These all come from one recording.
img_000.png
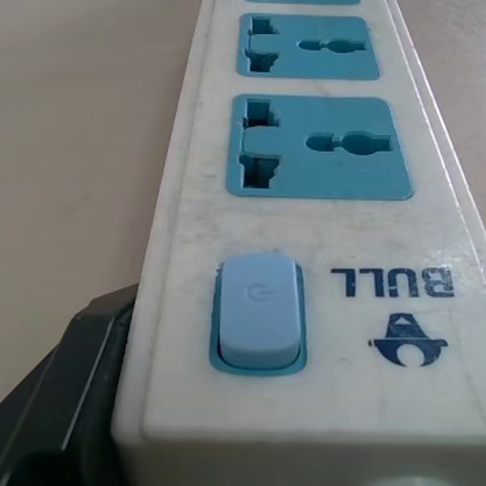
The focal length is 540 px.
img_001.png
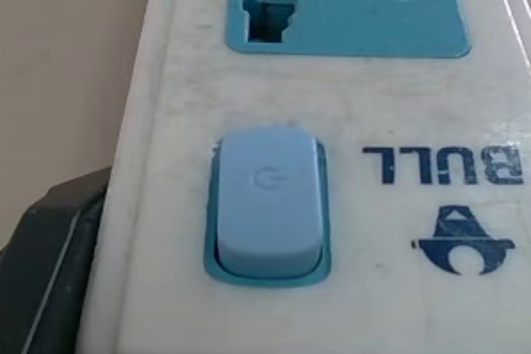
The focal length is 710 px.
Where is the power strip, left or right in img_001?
Right.

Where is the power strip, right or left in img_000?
Right.

